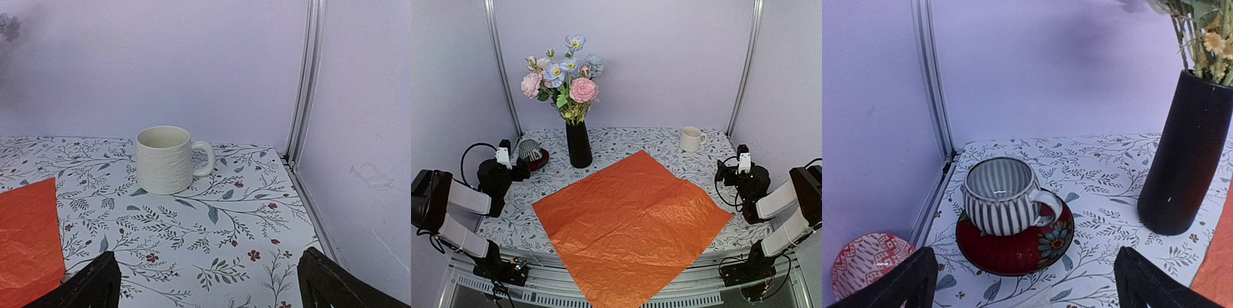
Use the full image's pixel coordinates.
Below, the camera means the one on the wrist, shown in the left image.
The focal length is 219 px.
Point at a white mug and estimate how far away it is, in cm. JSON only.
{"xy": [165, 159], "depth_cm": 31.8}
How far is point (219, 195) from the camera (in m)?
0.36
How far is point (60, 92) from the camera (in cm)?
46.4
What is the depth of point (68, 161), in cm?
41.8
